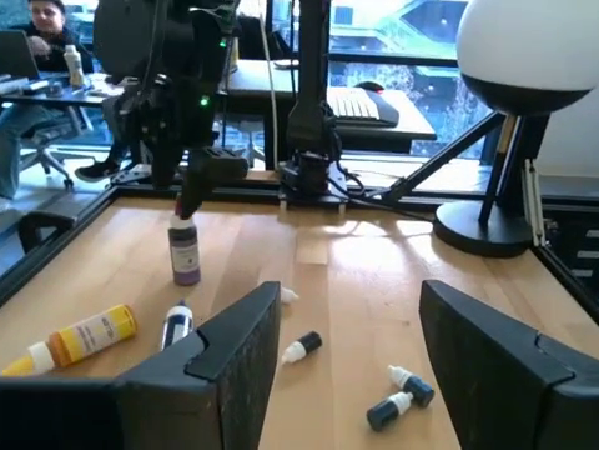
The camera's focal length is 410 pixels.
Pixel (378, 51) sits 3.234 meters from the camera.
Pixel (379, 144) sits 1.048 meters from the camera.
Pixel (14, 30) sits 2.086 meters from the camera.
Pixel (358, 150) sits 1.059 meters from the camera.
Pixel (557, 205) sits 0.771 meters from the camera.
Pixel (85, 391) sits 0.035 meters from the camera.
